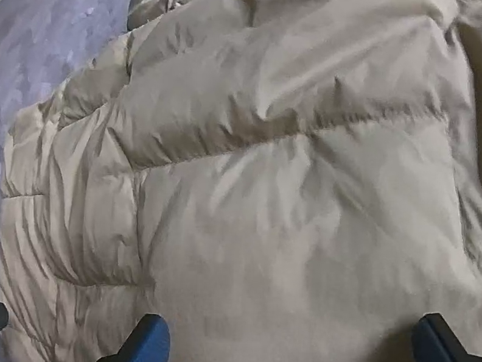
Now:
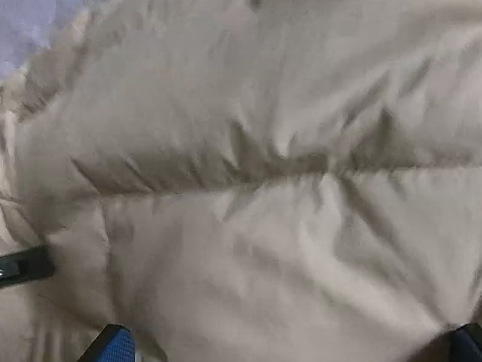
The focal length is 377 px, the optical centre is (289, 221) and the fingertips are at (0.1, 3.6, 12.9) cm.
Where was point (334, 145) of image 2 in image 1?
[301, 108]
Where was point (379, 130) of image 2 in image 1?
[334, 94]
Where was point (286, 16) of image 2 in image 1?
[268, 26]
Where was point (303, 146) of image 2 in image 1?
[278, 111]
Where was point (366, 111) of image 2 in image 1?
[324, 81]
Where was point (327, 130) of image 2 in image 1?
[295, 97]
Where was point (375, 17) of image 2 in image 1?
[330, 20]
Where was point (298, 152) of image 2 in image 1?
[274, 114]
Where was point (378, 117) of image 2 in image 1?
[333, 85]
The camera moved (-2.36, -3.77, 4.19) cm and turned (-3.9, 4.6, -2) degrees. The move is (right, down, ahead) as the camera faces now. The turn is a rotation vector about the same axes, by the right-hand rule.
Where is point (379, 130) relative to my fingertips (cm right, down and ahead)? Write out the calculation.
Same point in image 1: (334, 94)
Lens distortion: small
With the camera's turn undone = (334, 94) rotated by (3.9, -4.6, 2) degrees = (309, 67)
Parallax in x = 309 - 379 = -70 px
Pixels from centre = 309 - 289 = 20 px
Depth = (focal length * move right - pixels from centre * move ahead) / parallax = (377 * (-2.36) - 20 * 4.19) / (-70) = (-889.72 - 83.8) / (-70) = -973.52 / (-70) = 13.9 cm
Right of the camera ≈ 3.5 cm
Down from the camera ≈ -3.5 cm
Offset = (right, down, depth) - fingertips = (3.5, -3.5, 13.9) - (0.1, 3.6, 12.9) = (3.4, -7.1, 1.0) cm
Between the fingers? no
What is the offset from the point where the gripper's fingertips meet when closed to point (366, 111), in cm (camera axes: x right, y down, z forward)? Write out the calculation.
Same point in image 1: (324, 81)
Lens distortion: small
With the camera's turn undone = (324, 81) rotated by (3.9, -4.6, 2) degrees = (300, 53)
Parallax in x = 300 - 366 = -66 px
Pixels from centre = 300 - 289 = 11 px
Depth = (focal length * move right - pixels from centre * move ahead) / parallax = (377 * (-2.36) - 11 * 4.19) / (-66) = (-889.72 - 46.09) / (-66) = -935.81 / (-66) = 14.2 cm
Right of the camera ≈ 3.0 cm
Down from the camera ≈ -4.3 cm
Offset = (right, down, depth) - fingertips = (3.0, -4.3, 14.2) - (0.1, 3.6, 12.9) = (2.9, -7.9, 1.3) cm
Between the fingers? no
